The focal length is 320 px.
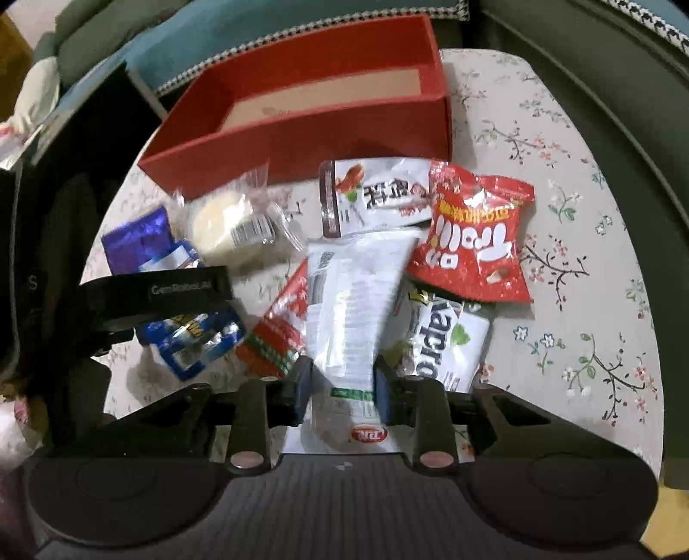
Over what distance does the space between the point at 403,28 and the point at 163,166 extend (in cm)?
28.6

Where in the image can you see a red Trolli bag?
(473,241)

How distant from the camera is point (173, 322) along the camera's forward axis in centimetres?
20.7

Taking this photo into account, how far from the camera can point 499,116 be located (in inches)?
9.45

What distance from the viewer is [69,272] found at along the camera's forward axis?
1.390ft

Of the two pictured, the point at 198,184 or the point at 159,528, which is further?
the point at 198,184

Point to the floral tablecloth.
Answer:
(560,215)

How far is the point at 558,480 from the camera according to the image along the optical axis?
0.137 ft

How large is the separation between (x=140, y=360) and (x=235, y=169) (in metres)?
0.19

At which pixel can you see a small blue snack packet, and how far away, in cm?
(193,340), 21.1 cm

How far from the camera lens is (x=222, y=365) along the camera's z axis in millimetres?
217

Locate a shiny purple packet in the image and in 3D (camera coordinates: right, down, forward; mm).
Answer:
[133,241], at (-166, -38, 211)

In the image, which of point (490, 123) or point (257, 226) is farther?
point (490, 123)

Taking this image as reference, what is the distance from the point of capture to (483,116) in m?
0.24

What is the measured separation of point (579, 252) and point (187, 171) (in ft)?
1.08

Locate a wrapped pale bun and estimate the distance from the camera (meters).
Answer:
[224, 224], 0.219 meters

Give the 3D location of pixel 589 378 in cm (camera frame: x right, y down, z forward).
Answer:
(14.5, 5.3, 14.4)

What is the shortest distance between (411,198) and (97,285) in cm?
19.2

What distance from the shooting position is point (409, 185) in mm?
213

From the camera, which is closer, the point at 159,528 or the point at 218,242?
the point at 159,528

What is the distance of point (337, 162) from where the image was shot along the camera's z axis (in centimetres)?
22.9

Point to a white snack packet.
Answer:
(353, 301)

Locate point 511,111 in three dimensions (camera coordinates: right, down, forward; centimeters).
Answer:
(15.7, -16.8, 24.0)
